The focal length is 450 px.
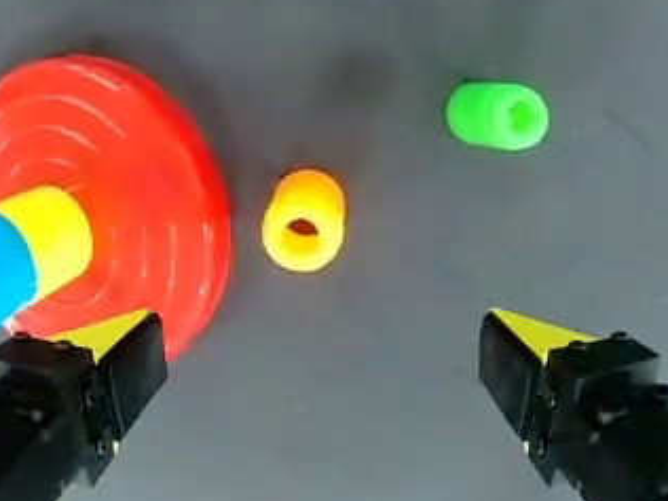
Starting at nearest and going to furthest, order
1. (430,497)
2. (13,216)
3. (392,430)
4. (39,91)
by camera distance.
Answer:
(13,216) → (39,91) → (392,430) → (430,497)

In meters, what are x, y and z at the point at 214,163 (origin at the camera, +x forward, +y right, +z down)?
(0.199, -0.055, -0.039)

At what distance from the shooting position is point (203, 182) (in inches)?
7.41

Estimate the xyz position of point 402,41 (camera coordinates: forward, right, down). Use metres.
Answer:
(0.181, 0.031, -0.092)

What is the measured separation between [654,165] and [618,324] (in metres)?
0.096

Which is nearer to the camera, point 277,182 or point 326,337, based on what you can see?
point 277,182

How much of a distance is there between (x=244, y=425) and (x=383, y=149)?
0.178 meters

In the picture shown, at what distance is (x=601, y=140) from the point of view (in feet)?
0.639

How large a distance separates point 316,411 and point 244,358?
0.052m

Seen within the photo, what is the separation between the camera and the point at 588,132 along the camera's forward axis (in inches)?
7.62

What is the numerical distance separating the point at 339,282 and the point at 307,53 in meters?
0.108

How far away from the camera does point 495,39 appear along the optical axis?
18.0 cm

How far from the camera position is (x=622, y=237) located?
212 mm

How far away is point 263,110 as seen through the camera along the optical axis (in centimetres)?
19.2

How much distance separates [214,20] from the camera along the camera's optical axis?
0.178 meters

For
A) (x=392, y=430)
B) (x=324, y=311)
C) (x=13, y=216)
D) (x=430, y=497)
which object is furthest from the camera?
(x=430, y=497)

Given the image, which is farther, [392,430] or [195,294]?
[392,430]

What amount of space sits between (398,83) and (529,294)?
0.129 meters

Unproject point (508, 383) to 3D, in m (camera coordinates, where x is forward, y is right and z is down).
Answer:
(0.099, 0.041, 0.033)

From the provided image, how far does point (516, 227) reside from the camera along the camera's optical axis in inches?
8.24

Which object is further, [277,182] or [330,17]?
[277,182]

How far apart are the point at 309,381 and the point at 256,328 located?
0.138 feet

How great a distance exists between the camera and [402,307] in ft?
0.731
